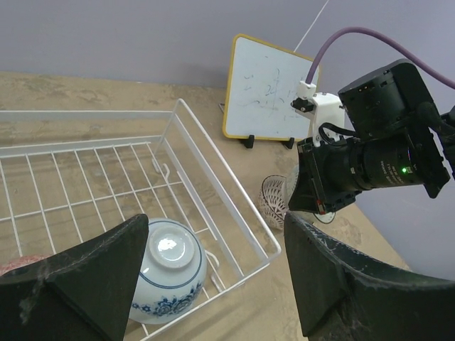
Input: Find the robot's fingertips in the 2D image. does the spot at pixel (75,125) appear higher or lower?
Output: higher
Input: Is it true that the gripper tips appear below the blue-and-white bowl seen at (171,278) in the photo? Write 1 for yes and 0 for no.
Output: 0
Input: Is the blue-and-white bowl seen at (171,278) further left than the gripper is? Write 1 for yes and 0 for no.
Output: 1
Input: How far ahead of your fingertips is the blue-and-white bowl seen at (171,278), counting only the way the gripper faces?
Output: 0.9 in
